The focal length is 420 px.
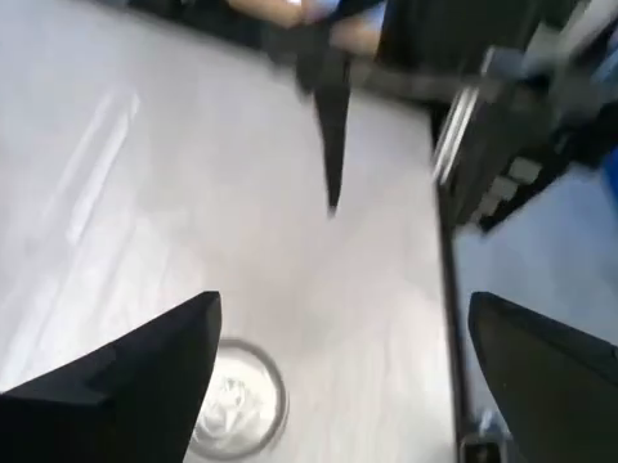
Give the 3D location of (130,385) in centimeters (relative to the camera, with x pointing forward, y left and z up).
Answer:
(6.2, 2.7, -2.3)

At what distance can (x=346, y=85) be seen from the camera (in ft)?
0.730

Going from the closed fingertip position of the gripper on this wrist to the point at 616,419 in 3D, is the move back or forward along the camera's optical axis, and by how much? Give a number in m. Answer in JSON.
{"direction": "back", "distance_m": 0.048}

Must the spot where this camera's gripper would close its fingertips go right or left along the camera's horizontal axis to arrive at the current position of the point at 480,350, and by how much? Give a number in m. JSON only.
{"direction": "right", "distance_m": 0.032}

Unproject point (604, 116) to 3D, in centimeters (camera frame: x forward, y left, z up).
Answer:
(55.7, -39.5, 15.4)

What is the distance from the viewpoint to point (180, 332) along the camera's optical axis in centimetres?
7.9

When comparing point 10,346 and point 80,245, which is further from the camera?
point 80,245

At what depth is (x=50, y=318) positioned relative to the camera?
298mm

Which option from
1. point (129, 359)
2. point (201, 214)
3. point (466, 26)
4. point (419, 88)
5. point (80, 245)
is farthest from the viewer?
point (201, 214)

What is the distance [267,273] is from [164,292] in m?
0.090

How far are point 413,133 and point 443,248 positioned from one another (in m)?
0.177

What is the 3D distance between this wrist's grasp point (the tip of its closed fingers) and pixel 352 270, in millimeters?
299

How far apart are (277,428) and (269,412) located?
0.043ft

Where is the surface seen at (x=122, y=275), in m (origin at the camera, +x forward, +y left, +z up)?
(0.332, 0.149, -0.036)

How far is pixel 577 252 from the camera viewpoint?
1954 millimetres

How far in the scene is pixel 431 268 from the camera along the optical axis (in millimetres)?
441

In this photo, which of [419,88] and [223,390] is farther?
[223,390]

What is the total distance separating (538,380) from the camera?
0.079m

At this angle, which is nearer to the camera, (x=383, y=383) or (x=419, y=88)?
(x=419, y=88)

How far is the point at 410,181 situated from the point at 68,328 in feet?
1.251

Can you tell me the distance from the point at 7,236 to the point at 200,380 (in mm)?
312

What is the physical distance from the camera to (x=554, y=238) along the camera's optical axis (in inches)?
77.07

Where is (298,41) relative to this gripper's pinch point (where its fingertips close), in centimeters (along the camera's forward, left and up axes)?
(11.3, 1.5, 12.1)

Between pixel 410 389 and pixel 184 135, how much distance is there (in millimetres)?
327

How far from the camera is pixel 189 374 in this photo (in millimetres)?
84

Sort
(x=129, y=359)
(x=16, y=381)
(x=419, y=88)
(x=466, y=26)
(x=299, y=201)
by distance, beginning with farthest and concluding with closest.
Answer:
(x=299, y=201) > (x=16, y=381) > (x=419, y=88) > (x=466, y=26) > (x=129, y=359)

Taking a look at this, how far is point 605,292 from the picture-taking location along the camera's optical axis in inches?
73.42
